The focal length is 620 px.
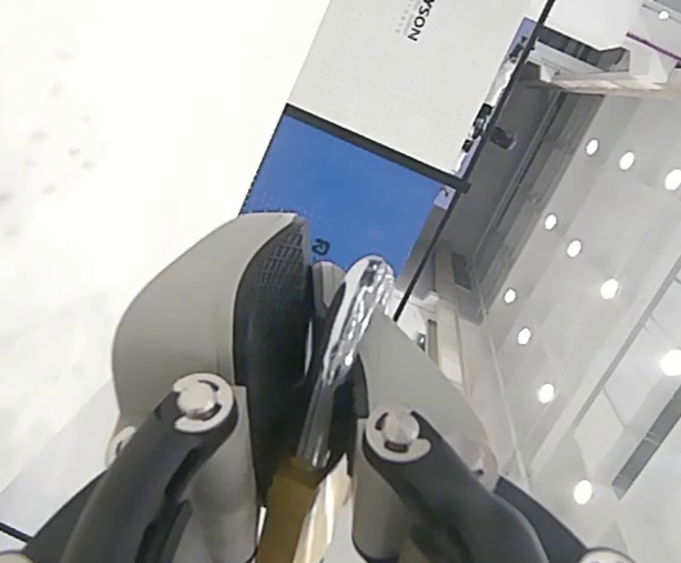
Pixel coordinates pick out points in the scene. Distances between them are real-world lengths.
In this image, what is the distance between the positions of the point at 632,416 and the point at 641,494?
1184 millimetres

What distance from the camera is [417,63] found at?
9.403ft

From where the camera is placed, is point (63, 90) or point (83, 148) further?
point (83, 148)

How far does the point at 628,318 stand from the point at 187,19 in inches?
422.69

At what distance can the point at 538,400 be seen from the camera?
10722 millimetres

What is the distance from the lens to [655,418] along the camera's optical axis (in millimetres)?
9179

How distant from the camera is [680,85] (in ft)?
33.613

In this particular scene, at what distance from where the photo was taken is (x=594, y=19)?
1030.4cm

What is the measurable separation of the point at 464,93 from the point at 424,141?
0.286 meters

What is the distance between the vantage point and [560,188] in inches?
470.61

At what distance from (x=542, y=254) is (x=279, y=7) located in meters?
12.075

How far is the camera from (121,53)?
24.2 cm

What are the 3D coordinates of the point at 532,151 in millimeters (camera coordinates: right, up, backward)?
(3752, 2543, -12075)

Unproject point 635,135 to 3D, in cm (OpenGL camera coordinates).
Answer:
(536.0, 264.4, -1118.7)

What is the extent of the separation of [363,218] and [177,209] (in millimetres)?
2788

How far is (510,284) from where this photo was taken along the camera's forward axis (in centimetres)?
1205.4

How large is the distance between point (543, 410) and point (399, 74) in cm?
890.7

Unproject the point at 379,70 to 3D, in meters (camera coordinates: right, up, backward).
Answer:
(0.183, 1.000, -2.907)

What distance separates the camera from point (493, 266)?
12.498m
